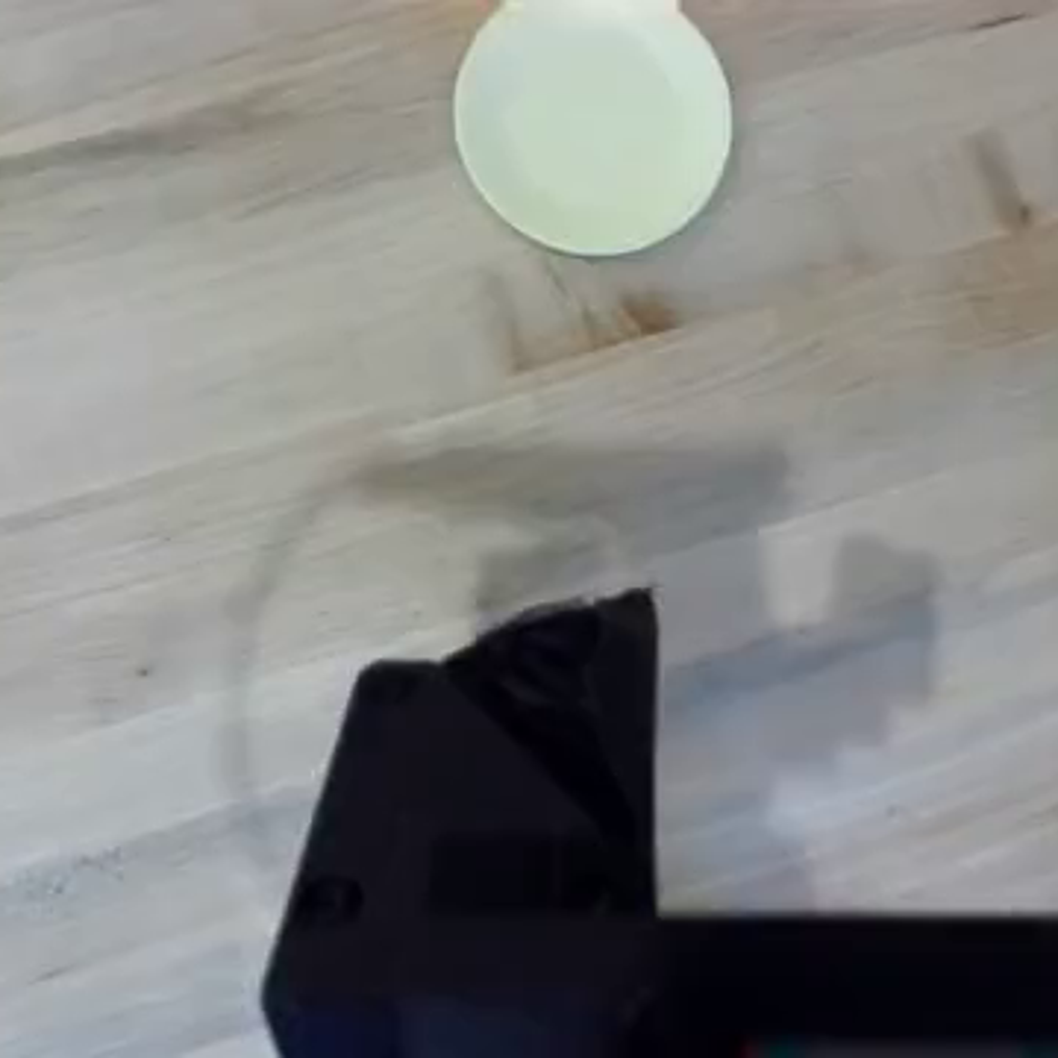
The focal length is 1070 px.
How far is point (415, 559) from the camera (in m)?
0.45
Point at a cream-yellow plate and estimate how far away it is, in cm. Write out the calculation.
Pixel: (589, 86)
Edges: (456, 127), (730, 127)
Size in pixels = 730 − 456 = 274 px
True size ≈ 11.3 cm
Distance from the camera = focal length × true size ÷ size in pixels = 1070 × 11.3 ÷ 274 = 44.1 cm
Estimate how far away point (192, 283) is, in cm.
43.5
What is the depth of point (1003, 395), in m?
0.47
